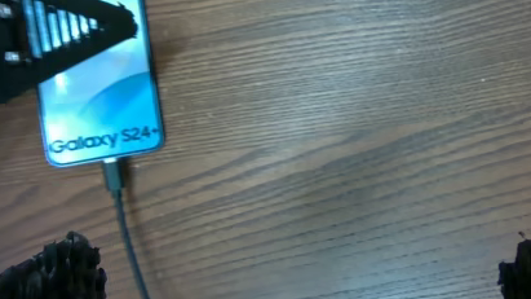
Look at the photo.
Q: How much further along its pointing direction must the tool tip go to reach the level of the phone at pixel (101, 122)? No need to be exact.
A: 0.20m
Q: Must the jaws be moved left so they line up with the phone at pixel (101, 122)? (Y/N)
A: Y
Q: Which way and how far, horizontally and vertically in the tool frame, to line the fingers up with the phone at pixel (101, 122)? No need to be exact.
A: left 0.15m, down 0.07m
